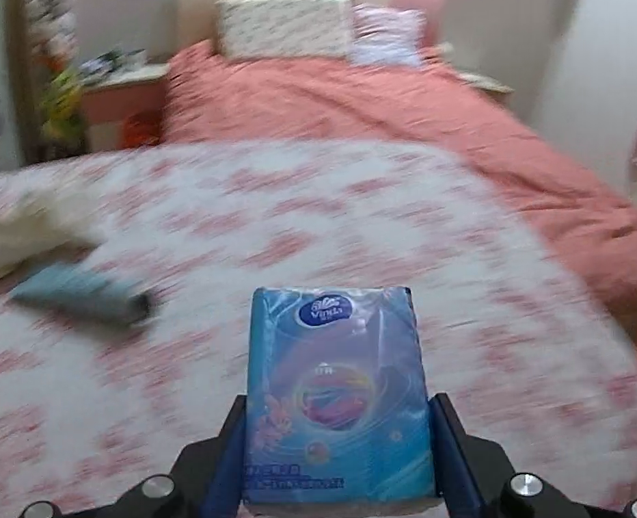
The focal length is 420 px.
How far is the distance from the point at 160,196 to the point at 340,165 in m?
0.18

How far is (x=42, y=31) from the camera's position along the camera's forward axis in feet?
4.91

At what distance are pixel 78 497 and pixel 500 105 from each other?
109.40 inches

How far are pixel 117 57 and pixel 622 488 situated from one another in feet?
7.66

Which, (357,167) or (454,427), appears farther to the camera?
(357,167)

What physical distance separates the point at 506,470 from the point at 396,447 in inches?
1.19

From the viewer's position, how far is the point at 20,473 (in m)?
0.14

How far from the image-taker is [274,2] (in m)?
1.81

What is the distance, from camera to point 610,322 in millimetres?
273

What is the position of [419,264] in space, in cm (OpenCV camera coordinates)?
(7.3, 0.3, 30.1)

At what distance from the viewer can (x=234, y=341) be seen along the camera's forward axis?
22.6cm

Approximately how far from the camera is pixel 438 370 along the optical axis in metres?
0.22

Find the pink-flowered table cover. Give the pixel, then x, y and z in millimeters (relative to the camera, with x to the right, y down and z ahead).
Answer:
(3, 441), at (-163, 86, 154)

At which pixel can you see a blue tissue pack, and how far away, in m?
[337, 393], 0.105 m

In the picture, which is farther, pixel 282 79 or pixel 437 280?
pixel 282 79

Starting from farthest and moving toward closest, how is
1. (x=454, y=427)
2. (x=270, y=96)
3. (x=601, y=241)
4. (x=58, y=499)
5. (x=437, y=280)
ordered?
(x=270, y=96)
(x=601, y=241)
(x=437, y=280)
(x=58, y=499)
(x=454, y=427)

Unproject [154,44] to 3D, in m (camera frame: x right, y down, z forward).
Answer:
(-0.876, -1.154, 1.904)

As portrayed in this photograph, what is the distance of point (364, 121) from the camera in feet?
4.35

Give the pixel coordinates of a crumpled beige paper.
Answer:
(17, 239)

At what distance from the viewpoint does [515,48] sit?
8.302 feet
